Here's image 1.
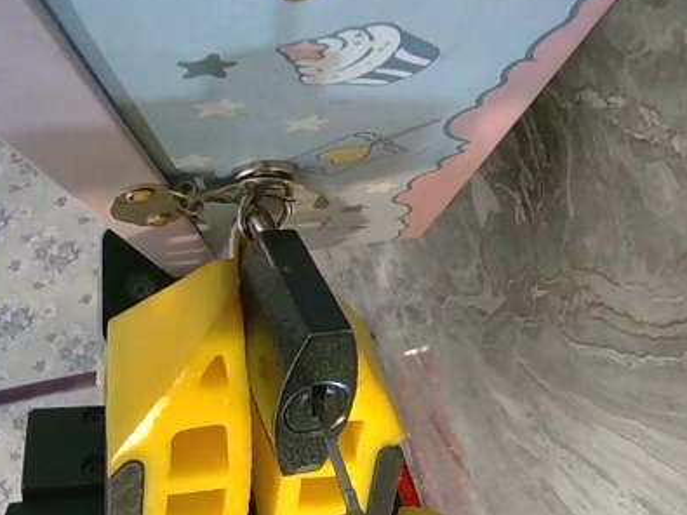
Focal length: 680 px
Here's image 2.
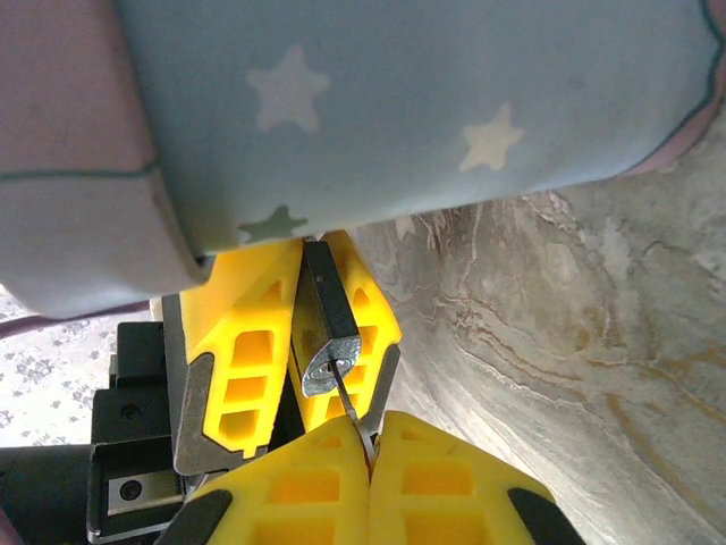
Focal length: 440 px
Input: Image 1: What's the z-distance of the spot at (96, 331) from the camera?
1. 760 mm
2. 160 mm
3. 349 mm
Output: 1
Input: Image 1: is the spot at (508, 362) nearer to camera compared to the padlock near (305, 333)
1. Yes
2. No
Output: 2
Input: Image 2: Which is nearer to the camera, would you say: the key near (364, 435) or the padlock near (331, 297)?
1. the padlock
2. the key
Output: 2
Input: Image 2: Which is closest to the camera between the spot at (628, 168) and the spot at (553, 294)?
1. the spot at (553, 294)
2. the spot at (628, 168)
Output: 2
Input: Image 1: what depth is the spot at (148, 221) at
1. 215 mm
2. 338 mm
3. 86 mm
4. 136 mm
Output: 4
